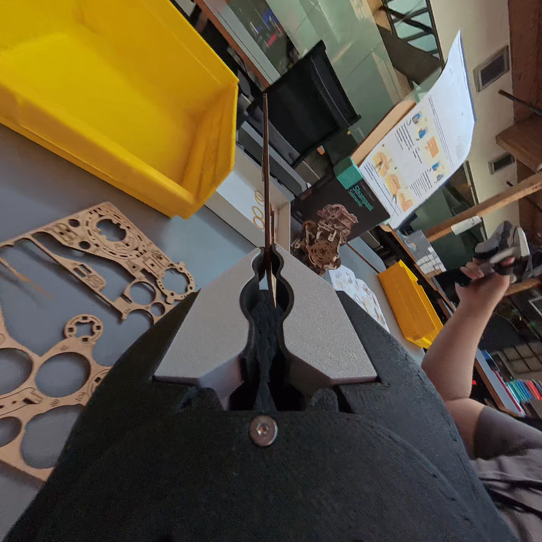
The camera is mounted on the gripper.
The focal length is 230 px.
What is the distance between the part-built wooden model @ (321, 245) and the big yellow bin @ (119, 94), measured point to point? 37.8 cm
Estimate how far the smaller yellow bin @ (409, 303) lies from the point at (257, 356) in the physical scene. 75.0 cm
Estimate how far from the lens the dark kit box @ (341, 199) is. 52.4 cm
Is the part-built wooden model @ (321, 245) or the big yellow bin @ (119, 94) the nearer one? the big yellow bin
What is the Euclidean distance between the dark kit box @ (341, 199) and the instruction sheet @ (427, 136)? 34.4 cm
What's the distance to the laser-cut wooden sheet @ (93, 255) from the camera position? 19.2 cm
Tell me if the instruction sheet @ (427, 136) is nearer to the camera than 100 cm. yes
